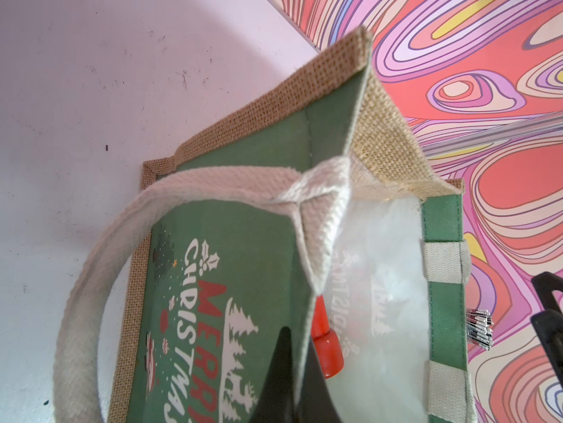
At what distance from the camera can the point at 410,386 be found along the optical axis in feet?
0.747

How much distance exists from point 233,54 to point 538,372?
0.950m

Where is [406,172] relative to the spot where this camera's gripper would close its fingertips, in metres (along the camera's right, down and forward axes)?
(0.078, -0.073, 0.055)

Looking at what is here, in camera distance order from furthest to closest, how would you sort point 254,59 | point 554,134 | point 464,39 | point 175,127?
point 554,134 > point 464,39 > point 254,59 > point 175,127

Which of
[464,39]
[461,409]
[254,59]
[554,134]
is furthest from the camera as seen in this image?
[554,134]

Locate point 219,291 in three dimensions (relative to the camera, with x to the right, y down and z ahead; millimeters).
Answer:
(-31, 37, 119)

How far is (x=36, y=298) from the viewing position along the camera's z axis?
7.62 inches

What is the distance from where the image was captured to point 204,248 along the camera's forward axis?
135 mm

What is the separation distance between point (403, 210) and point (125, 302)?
27.7cm

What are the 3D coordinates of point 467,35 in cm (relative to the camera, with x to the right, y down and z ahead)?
(38.5, -34.0, 46.6)

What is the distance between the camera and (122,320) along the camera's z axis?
224mm

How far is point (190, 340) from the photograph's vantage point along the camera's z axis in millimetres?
133

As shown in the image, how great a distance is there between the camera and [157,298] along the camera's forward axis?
0.179m

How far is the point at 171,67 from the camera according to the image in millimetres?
282

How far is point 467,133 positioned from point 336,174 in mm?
895

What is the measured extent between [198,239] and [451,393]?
0.258 meters

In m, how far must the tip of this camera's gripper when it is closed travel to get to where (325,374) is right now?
0.161

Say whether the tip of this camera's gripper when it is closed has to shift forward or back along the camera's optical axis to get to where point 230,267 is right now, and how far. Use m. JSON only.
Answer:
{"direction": "forward", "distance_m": 0.019}

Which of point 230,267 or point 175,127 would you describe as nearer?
point 230,267

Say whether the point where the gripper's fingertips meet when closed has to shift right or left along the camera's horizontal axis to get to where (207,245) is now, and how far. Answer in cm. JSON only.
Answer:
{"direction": "left", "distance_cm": 4.5}

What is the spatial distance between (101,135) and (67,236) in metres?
0.091

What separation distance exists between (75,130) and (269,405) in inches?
10.48

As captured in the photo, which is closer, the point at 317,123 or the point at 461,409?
the point at 317,123

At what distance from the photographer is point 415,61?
532 millimetres

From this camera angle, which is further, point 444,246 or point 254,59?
point 254,59

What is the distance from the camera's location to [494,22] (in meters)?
0.439

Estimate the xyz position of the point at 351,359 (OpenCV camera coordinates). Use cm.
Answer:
(7.2, 14.1, 24.0)
